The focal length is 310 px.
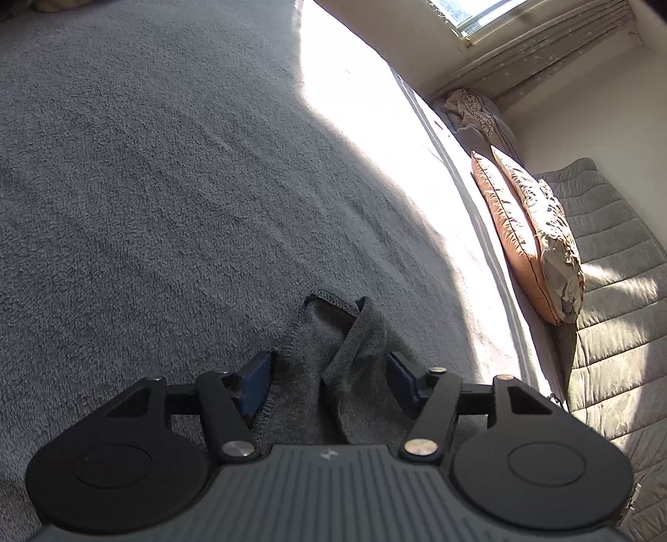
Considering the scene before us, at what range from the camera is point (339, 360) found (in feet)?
0.559

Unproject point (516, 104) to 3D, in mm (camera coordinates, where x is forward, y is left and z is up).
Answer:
(1852, -1524, 1438)

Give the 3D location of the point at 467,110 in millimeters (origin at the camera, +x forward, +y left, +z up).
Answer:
(1657, -919, 1131)

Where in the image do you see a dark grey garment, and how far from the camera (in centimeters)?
(334, 367), 16.7 centimeters

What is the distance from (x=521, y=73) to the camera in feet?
5.266

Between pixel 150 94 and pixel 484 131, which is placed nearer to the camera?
pixel 150 94

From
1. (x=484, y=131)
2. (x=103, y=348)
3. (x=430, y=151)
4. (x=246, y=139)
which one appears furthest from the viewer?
(x=484, y=131)

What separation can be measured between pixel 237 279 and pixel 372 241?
0.547 ft

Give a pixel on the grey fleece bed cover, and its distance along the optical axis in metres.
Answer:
(146,187), 0.151 metres

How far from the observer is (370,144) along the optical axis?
420 millimetres

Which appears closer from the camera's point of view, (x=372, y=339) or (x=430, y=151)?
(x=372, y=339)

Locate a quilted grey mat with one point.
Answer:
(617, 267)

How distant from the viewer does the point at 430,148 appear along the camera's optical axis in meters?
0.747

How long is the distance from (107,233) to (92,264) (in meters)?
0.019

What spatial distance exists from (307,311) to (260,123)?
0.603 ft

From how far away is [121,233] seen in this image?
0.431 feet

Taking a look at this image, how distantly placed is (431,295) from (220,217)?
25.4cm

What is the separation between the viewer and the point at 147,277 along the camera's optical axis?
13.5 cm

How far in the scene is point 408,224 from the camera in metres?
0.384

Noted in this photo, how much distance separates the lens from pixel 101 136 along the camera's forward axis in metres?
0.137
